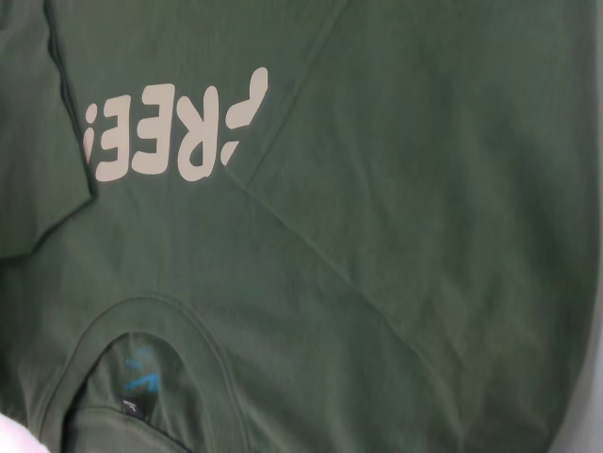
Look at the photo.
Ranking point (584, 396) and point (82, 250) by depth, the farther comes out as point (82, 250).
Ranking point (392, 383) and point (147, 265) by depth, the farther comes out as point (147, 265).
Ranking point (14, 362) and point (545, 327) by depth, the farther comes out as point (14, 362).
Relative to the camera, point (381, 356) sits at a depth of 230 mm.
